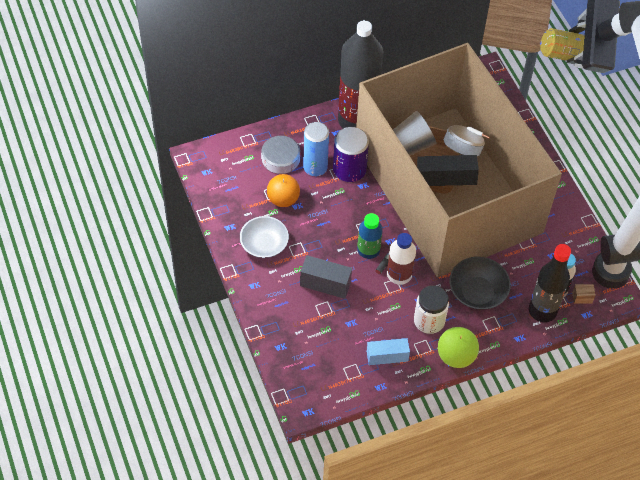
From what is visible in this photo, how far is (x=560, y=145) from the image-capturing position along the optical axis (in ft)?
13.146

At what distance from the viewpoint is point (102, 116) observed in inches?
158.57

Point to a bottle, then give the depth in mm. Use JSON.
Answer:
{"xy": [401, 259], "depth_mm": 2620}

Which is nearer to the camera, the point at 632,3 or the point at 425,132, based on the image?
the point at 632,3

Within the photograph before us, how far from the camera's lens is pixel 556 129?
159.06 inches

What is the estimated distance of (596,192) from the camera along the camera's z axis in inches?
154.12

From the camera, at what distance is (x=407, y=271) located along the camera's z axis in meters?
2.661

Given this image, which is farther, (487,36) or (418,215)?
(487,36)

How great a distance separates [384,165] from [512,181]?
289mm

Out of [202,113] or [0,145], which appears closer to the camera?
[202,113]

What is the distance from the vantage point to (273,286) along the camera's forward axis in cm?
269.1

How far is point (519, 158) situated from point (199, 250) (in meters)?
1.030

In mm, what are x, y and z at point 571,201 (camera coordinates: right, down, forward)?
(548, -84, 2823)

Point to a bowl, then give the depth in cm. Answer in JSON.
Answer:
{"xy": [480, 283], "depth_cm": 270.2}

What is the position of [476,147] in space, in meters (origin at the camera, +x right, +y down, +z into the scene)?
(0.333, -0.197, 2.754)

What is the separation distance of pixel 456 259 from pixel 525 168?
24.7 centimetres

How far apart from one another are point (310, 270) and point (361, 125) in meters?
0.362

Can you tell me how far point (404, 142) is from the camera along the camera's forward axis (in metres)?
2.749

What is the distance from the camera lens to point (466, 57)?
2795 mm
